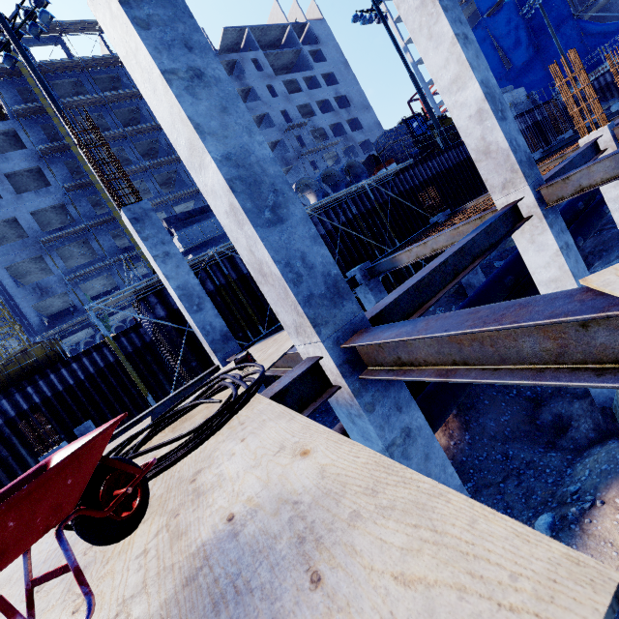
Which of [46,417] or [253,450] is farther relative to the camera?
[46,417]

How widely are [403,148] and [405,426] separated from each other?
1999 centimetres

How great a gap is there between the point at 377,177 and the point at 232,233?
1348cm

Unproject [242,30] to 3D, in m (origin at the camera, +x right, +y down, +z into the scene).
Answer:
(-9.67, -40.15, 44.53)

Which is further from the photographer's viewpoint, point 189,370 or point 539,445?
point 189,370

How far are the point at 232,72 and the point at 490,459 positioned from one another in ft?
184

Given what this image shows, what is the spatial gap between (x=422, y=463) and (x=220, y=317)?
5591mm

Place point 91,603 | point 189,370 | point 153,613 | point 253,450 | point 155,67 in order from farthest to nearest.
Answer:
1. point 189,370
2. point 155,67
3. point 253,450
4. point 91,603
5. point 153,613

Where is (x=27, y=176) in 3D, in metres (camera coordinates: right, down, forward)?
(-28.42, -13.41, 31.20)

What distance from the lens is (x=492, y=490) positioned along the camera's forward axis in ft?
20.3

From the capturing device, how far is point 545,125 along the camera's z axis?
28.3m

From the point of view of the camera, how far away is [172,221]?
15.5 m

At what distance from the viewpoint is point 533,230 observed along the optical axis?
561 centimetres

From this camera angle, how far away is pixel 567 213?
1133cm

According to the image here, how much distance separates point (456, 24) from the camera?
5125mm

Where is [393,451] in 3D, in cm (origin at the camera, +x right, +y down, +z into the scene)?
(84, 142, 309)

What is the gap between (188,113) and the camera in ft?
8.89

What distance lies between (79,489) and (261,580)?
959 millimetres

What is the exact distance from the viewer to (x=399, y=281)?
54.7 ft

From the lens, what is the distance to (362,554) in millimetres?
778

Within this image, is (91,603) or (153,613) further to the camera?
(91,603)

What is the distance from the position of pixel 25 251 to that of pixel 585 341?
3882cm

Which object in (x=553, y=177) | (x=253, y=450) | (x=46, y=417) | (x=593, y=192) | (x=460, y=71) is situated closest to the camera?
(x=253, y=450)
